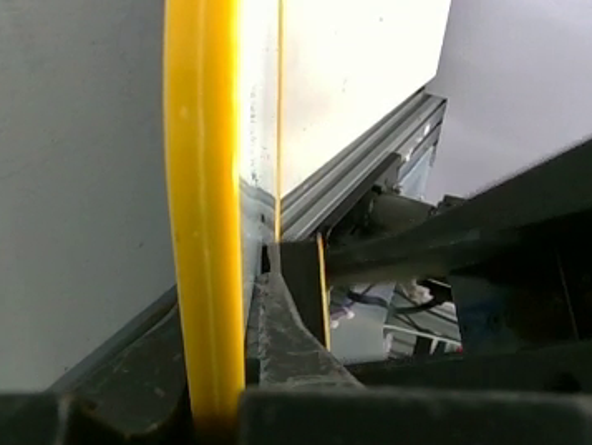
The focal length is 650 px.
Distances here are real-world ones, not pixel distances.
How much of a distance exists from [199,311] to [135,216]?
21.4 centimetres

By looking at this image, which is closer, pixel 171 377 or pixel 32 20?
pixel 171 377

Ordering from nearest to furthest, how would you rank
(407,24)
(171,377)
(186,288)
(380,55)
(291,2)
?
(186,288) < (171,377) < (291,2) < (380,55) < (407,24)

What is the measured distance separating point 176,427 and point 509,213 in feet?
0.476

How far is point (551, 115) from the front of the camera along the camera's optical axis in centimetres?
77.9

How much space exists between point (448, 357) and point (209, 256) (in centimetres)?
14.2

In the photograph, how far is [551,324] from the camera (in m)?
0.201

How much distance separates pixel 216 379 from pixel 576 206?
0.470ft

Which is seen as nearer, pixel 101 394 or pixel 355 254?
pixel 101 394

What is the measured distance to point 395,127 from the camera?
668 millimetres

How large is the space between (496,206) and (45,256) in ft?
0.495

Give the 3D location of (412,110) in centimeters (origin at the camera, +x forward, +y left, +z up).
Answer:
(73.2, -12.9, 12.5)

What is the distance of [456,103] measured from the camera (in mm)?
820

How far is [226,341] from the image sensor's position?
0.067m

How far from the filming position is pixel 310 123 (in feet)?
1.400

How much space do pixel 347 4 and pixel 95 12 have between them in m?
0.246

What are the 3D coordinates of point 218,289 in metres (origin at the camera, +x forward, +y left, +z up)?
(0.063, 0.008, -0.006)

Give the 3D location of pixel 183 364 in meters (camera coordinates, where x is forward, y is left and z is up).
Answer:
(0.090, 0.016, -0.020)

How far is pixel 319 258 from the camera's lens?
180mm

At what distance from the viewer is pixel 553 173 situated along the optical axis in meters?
0.187

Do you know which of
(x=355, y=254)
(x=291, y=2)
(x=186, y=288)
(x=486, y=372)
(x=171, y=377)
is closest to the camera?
(x=186, y=288)

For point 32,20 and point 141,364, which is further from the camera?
point 32,20

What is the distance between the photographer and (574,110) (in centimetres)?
76.5
